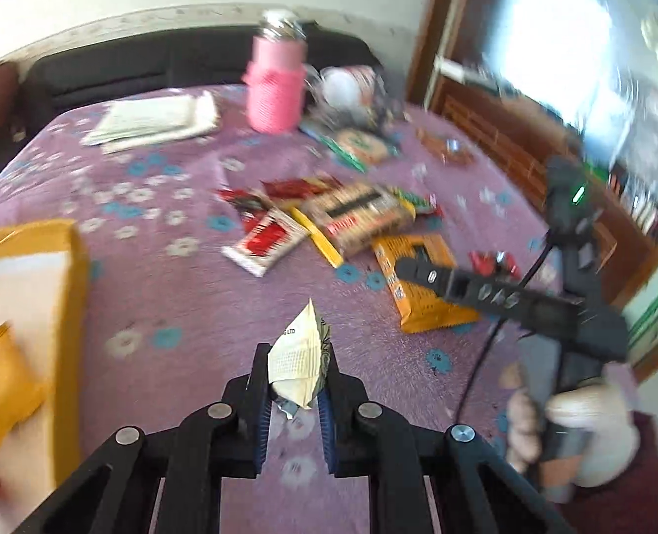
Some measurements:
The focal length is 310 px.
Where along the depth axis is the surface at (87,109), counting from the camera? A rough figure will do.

0.42m

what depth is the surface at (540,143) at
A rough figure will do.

0.78m

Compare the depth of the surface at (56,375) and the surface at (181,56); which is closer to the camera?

The surface at (56,375)

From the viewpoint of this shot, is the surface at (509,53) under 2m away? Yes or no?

Yes

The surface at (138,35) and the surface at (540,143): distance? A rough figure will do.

1.73m

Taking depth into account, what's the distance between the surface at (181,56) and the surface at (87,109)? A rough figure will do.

0.86m

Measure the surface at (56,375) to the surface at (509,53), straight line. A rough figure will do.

1.93m

